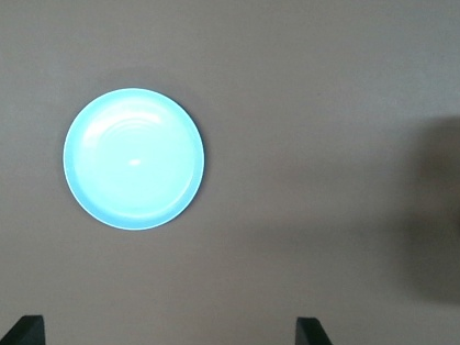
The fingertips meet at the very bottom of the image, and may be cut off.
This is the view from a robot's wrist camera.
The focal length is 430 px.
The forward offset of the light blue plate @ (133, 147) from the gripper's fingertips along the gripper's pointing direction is 0.42 meters.
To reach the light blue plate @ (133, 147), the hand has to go left.
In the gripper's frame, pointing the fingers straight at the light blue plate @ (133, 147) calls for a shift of 0.08 meters to the left and 0.07 meters up.
